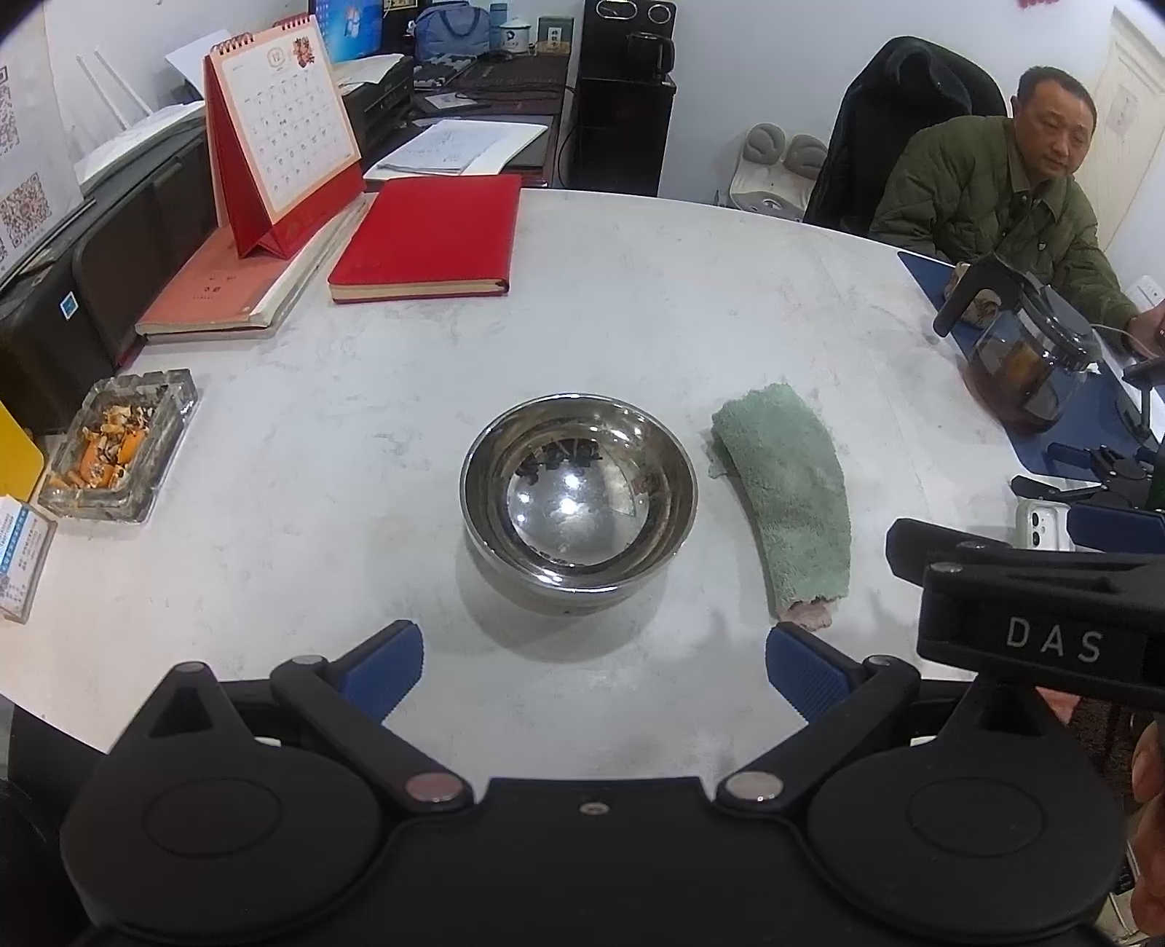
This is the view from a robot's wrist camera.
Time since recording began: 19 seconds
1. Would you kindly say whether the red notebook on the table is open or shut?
It is shut
2. Can you tell me which is farther away, the white marble table near (619, 306) or the shiny steel bowl near (576, 496)?
white marble table
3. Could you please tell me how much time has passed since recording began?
19 seconds
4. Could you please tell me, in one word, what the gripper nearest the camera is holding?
Nothing
5. For a two-finger grasp, how wide is the shiny steel bowl near (576, 496)? [millimetres] Just the number.
123
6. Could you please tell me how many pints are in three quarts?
There are six pints in three quarts.
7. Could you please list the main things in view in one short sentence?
There is a metal bowl, a green cloth, a red book, a desk calendar, an ashtray, a glass teapot and a seated man.
